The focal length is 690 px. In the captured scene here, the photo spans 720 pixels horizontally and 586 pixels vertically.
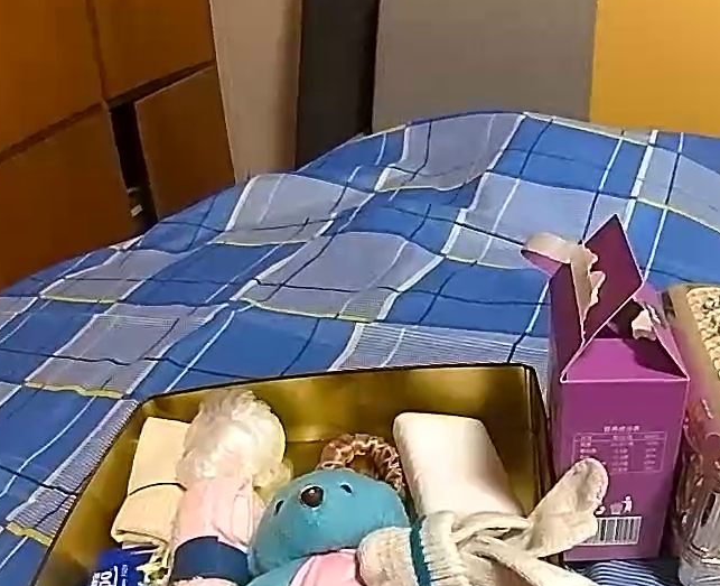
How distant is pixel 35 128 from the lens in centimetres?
112.3

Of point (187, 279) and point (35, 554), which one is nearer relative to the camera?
point (35, 554)

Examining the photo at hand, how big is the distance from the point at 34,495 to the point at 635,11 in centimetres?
103.5

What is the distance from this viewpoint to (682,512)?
0.978ft

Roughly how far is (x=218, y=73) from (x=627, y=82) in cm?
98.9

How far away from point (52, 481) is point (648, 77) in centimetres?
97.4

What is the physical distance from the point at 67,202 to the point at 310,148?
484mm

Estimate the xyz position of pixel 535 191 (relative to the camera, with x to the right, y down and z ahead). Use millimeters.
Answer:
(196, -123, 781)

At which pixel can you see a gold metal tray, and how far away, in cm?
(428,384), 44.4 cm

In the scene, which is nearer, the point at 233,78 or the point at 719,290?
the point at 719,290

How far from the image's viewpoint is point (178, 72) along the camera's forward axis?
4.846ft

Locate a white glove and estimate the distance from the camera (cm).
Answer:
(495, 561), 26.6 cm

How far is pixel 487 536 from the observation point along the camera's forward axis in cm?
28.8

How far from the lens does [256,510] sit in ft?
1.24

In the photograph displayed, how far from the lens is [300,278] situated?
72.0cm

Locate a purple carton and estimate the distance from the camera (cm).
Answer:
(613, 405), 29.0 cm

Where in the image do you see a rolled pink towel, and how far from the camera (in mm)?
(204,550), 341 mm

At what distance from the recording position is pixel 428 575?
0.901ft

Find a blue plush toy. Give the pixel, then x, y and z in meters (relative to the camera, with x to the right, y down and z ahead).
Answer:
(316,528), at (-0.022, 0.106, 0.304)

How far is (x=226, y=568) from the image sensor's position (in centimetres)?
33.3

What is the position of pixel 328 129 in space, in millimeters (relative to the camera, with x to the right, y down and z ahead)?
(-72, -328, 1351)

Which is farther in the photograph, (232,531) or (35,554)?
(35,554)
